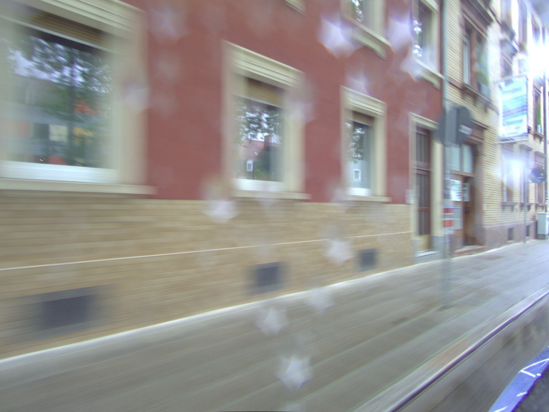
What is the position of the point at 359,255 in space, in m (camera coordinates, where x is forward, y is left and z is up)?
(6.61, -1.62, -0.91)

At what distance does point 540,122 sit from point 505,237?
782cm

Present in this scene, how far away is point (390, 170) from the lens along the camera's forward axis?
24.7 ft

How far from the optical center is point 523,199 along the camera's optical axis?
588 inches

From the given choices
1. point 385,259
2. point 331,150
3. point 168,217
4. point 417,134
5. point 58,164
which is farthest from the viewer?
point 417,134

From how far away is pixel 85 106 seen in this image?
3976 millimetres

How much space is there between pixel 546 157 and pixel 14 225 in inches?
868

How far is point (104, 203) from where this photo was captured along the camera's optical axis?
355cm

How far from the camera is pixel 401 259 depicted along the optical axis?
25.4 feet

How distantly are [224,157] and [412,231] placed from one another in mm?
5378

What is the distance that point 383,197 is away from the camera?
7.17 m

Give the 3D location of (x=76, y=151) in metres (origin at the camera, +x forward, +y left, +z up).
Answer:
(3.58, 2.15, 0.57)

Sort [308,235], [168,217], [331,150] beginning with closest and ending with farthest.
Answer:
[168,217] < [308,235] < [331,150]

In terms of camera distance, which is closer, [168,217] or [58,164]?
[58,164]

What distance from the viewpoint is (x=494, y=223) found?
1217 centimetres

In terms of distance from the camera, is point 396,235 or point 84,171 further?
point 396,235

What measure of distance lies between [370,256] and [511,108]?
927 cm

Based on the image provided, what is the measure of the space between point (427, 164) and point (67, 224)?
28.3 feet

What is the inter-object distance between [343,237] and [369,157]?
200cm

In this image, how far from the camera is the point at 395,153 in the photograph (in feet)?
25.0

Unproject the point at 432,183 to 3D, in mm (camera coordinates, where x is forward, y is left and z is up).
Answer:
(9732, -4411, 601)

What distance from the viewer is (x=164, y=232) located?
3.98 metres

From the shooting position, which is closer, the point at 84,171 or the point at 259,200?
the point at 84,171
